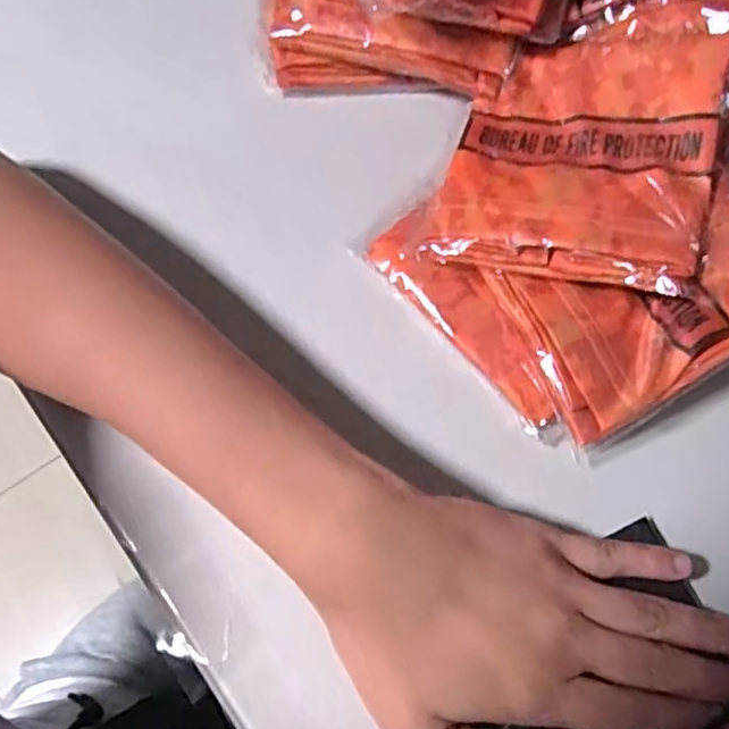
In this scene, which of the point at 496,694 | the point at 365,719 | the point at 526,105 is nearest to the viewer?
the point at 496,694

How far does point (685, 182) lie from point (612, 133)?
44 millimetres

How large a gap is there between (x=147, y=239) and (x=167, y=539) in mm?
152

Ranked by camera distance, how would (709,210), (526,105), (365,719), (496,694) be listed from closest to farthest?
(496,694) < (365,719) < (709,210) < (526,105)

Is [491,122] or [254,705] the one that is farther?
[491,122]

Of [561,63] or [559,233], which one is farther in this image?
[561,63]

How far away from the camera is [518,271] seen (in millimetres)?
345

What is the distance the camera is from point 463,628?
261 mm

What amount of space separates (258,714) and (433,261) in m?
0.218

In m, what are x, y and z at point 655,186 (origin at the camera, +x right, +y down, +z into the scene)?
(0.132, -0.079, 0.337)

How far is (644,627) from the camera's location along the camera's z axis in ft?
0.923

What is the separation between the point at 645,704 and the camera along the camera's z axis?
27.3 centimetres

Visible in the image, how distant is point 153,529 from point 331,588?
0.095 metres

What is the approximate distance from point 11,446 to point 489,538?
103.0 cm

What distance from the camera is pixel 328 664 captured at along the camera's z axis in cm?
29.8

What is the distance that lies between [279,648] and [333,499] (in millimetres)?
83

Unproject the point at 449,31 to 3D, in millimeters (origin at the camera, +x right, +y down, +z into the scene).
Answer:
(42, -160, 381)

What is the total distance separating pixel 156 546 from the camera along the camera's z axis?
0.318 meters

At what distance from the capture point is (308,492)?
0.880ft

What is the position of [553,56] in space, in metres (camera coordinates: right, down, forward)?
(0.095, -0.151, 0.383)

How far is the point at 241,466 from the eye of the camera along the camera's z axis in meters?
0.275

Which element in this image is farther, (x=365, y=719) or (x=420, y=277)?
(x=420, y=277)

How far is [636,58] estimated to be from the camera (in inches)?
14.16
